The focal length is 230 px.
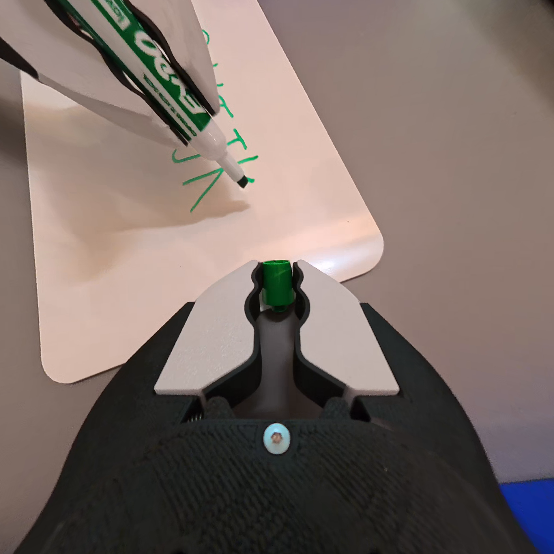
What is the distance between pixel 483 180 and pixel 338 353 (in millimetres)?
169

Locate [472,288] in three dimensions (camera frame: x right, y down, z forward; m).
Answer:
(0.116, 0.007, 0.139)

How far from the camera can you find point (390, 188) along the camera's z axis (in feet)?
0.523

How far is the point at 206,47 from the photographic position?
0.102m

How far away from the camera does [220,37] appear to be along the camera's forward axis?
0.209 m

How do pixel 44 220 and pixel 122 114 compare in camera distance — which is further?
pixel 44 220

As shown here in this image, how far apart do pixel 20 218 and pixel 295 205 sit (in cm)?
20.9

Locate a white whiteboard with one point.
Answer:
(105, 269)

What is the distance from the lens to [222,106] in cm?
18.9

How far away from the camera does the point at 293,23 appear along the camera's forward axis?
207 mm

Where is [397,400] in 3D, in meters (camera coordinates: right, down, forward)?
(0.032, 0.033, 0.061)

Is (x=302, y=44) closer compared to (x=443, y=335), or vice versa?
(x=443, y=335)

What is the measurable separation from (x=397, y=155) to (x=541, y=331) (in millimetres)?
137

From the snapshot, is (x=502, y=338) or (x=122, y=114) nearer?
(x=122, y=114)

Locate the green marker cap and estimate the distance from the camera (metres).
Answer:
[276,284], 0.124 metres

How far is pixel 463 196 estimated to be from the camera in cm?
15.3

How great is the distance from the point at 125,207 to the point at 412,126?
0.219 m

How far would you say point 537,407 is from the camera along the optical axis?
120mm

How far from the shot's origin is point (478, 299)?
13.7cm
